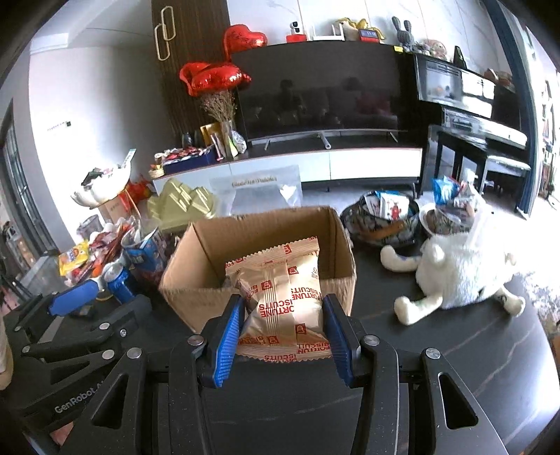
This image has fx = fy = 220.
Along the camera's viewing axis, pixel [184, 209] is 18.0 in out.
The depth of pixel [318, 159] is 49.7 in.
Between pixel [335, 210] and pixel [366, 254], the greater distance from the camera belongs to pixel [366, 254].
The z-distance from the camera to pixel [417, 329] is 11.1 in.
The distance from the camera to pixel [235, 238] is 14.1 in.
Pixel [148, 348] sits 12.3 in from the camera.
